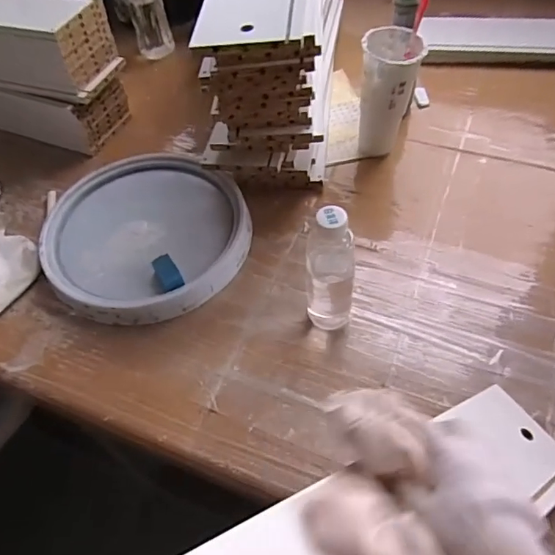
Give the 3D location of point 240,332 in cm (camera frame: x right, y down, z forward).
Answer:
(-4.8, 7.1, 64.8)

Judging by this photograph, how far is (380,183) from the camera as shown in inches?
33.75

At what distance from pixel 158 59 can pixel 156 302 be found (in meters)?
0.677

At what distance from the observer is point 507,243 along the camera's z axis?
712 millimetres

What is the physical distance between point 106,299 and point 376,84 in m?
0.485

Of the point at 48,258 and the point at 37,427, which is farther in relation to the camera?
the point at 37,427

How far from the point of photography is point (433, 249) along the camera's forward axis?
71.9cm

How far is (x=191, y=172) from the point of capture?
80.0cm

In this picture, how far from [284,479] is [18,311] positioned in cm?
43.1

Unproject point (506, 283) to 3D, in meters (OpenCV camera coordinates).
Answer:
(0.311, 0.007, 0.675)

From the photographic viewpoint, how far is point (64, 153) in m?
0.944

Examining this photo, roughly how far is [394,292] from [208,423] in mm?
295

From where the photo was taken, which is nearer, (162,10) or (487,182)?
(487,182)

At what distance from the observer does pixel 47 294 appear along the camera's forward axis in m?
0.700

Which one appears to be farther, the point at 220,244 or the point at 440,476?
the point at 220,244

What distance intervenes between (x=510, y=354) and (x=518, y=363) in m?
0.013

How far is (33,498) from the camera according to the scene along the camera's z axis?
4.153ft

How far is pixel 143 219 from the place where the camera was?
2.497ft

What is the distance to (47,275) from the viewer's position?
0.685m

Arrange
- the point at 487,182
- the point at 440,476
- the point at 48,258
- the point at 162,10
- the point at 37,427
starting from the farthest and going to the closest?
the point at 37,427 > the point at 162,10 > the point at 487,182 > the point at 48,258 > the point at 440,476

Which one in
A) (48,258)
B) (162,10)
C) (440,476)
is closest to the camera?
(440,476)

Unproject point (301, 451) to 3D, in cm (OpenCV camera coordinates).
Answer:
(2.7, 19.3, 55.2)

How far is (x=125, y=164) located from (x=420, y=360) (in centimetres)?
56.9
